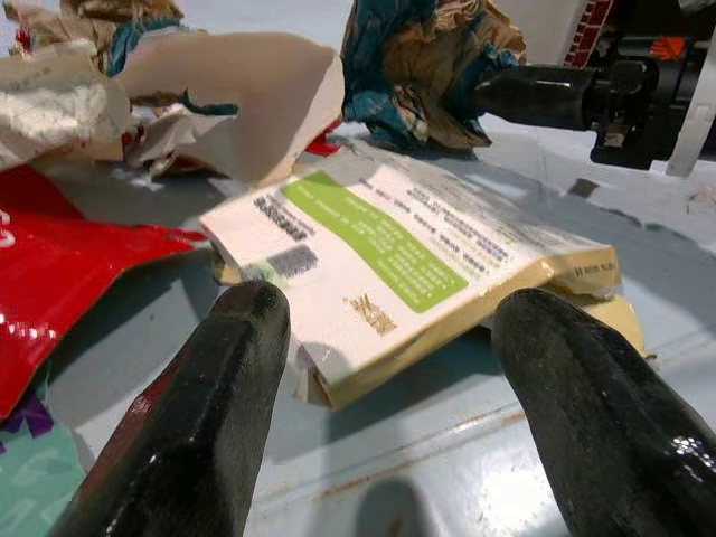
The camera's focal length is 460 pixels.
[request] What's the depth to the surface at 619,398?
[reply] The picture puts the surface at 619,398 at a depth of 2.5 inches.
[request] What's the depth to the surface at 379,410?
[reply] The picture puts the surface at 379,410 at a depth of 5.3 inches.
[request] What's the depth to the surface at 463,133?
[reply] The picture puts the surface at 463,133 at a depth of 10.4 inches.
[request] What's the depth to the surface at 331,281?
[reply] The picture puts the surface at 331,281 at a depth of 5.5 inches.
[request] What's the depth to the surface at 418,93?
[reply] The picture puts the surface at 418,93 at a depth of 10.1 inches.
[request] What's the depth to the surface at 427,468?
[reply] The picture puts the surface at 427,468 at a depth of 4.8 inches.
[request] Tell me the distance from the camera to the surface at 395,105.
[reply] The camera sees the surface at 395,105 at a depth of 10.0 inches.
